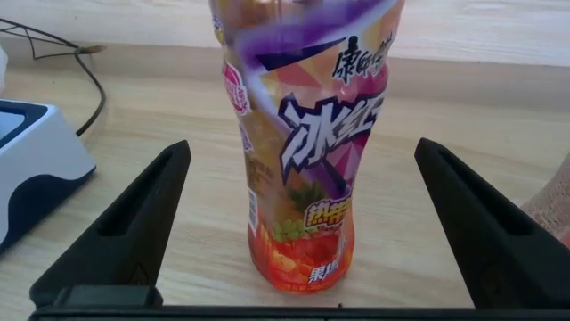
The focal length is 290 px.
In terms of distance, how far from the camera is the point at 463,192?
0.089 metres

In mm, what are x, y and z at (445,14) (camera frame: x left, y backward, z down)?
(-210, -376, -192)

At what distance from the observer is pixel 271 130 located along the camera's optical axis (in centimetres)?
9.1

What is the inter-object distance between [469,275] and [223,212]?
169mm

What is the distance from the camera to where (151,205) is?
8.4 cm

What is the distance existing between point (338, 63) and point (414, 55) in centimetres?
40.5

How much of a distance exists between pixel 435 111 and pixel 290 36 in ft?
0.980

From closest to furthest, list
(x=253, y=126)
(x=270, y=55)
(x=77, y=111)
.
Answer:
(x=270, y=55) < (x=253, y=126) < (x=77, y=111)

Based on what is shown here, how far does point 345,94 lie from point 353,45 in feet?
0.047

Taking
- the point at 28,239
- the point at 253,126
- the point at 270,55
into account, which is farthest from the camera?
the point at 28,239

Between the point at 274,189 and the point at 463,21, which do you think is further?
the point at 463,21

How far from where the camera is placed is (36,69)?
47.3cm

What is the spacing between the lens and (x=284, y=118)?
8.6 cm

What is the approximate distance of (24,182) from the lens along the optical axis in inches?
7.95

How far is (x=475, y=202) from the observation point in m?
0.085

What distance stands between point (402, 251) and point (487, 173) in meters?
0.120

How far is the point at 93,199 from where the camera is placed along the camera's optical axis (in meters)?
0.238

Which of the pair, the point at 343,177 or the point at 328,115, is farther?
the point at 343,177

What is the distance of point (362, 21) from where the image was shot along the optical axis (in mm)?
67

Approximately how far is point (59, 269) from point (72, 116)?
35.4cm

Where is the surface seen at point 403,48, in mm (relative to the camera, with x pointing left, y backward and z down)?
(-170, -416, -163)

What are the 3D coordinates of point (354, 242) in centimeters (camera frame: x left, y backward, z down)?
(-4.8, -19.7, 5.4)

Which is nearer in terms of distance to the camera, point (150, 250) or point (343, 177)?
point (150, 250)
